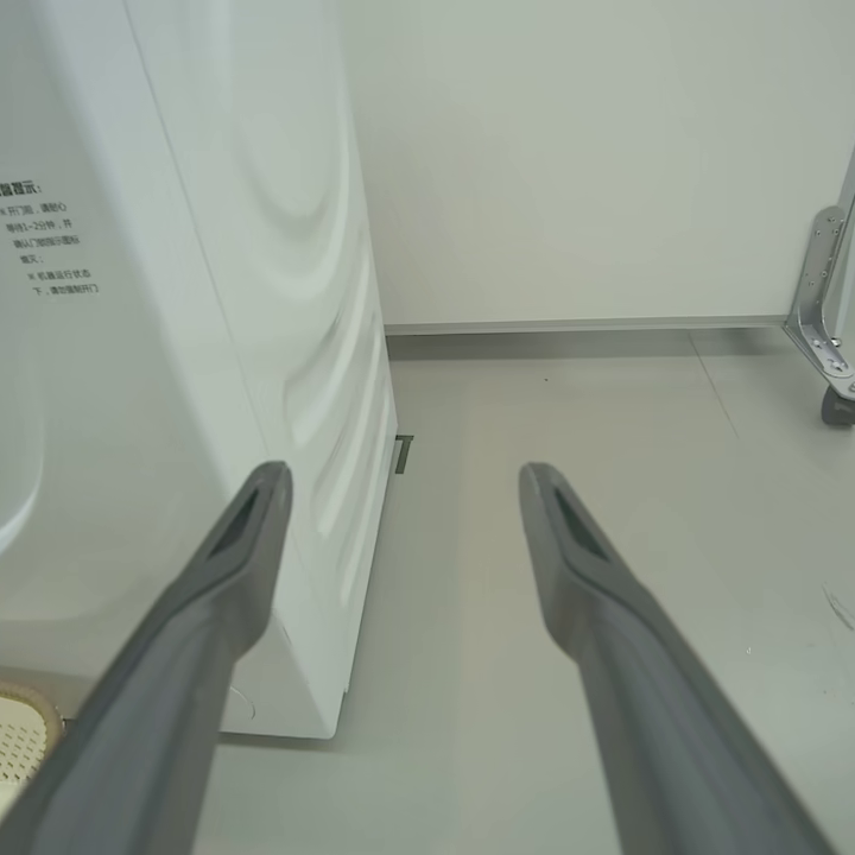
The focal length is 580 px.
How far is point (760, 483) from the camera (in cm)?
66.3
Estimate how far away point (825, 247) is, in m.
0.731
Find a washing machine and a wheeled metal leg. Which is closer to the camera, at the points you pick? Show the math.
Washing machine: at (20, 191), depth: about 21.1 cm
Wheeled metal leg: at (849, 393), depth: about 68.3 cm
Compare the depths: 21.1 < 68.3
Answer: washing machine
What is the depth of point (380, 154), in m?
0.754
